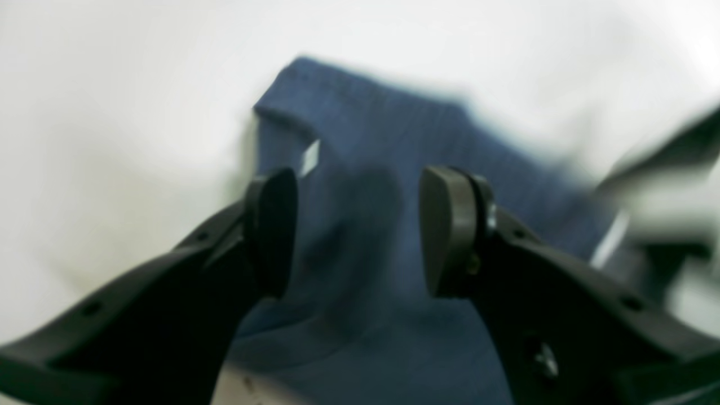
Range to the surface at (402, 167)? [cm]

21.1

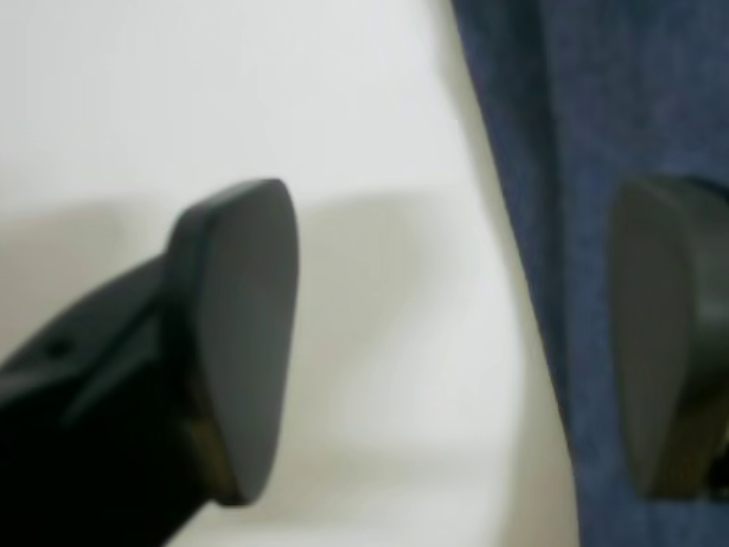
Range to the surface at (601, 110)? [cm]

15.2

